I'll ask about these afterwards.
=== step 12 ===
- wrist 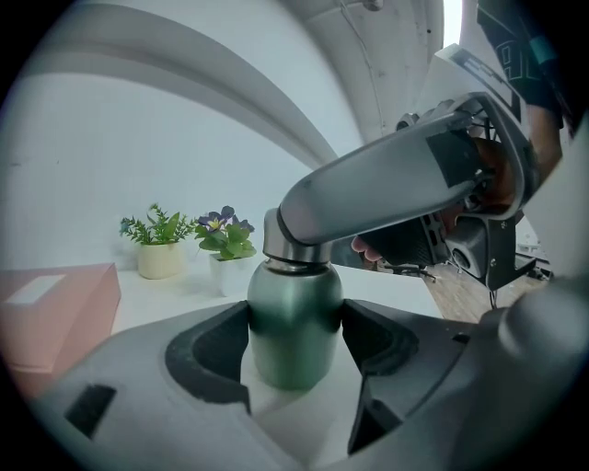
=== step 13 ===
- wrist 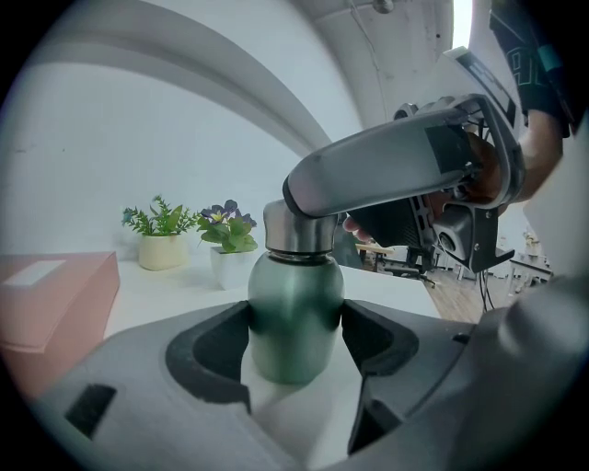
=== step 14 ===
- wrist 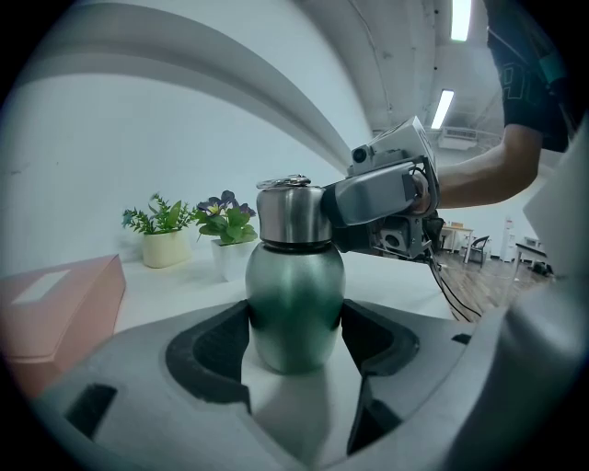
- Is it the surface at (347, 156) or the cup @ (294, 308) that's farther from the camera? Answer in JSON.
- {"value": "surface at (347, 156)"}
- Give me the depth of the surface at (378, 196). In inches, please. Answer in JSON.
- {"value_in": 2.7}
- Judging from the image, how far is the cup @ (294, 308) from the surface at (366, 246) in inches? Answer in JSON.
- {"value_in": 5.5}
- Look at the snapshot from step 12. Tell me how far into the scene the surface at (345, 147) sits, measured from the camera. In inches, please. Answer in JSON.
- {"value_in": 47.4}
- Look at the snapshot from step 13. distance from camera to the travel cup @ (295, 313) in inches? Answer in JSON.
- {"value_in": 2.6}
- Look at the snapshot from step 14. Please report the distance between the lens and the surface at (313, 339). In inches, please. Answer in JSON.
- {"value_in": 2.7}
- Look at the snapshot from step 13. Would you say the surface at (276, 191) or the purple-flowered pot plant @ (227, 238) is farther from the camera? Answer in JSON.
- {"value": "surface at (276, 191)"}
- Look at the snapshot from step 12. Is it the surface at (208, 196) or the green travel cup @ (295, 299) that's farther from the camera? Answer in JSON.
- {"value": "surface at (208, 196)"}
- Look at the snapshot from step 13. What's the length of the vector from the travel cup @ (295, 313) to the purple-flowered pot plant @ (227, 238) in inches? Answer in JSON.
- {"value_in": 6.3}
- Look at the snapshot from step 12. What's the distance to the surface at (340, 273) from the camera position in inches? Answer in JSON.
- {"value_in": 14.3}
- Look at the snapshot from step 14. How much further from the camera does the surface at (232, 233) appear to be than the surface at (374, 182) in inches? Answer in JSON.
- {"value_in": 4.3}
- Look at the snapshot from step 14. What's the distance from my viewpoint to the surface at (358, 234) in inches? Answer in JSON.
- {"value_in": 6.4}
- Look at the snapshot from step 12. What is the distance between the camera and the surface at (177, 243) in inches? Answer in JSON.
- {"value_in": 11.1}
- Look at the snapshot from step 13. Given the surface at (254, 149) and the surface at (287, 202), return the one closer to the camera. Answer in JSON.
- {"value": "surface at (287, 202)"}
